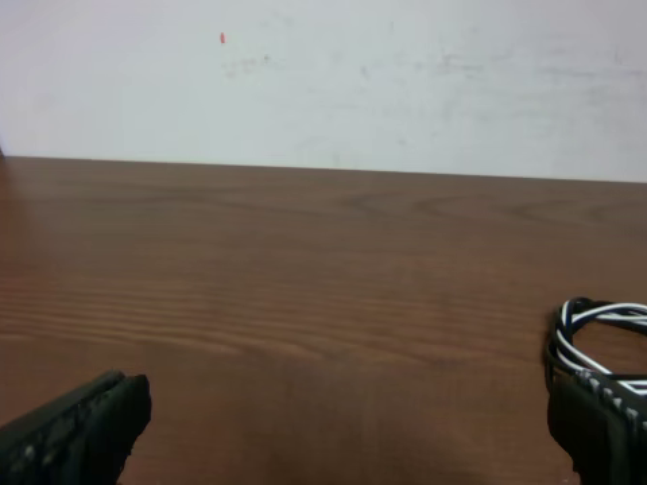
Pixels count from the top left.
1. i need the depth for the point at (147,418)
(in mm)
98 mm
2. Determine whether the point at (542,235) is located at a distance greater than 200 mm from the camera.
yes
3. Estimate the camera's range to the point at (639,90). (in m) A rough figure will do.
0.51 m
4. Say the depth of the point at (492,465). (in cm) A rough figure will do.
24 cm
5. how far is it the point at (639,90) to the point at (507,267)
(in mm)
312 mm
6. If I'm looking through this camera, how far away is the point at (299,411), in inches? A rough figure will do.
11 in
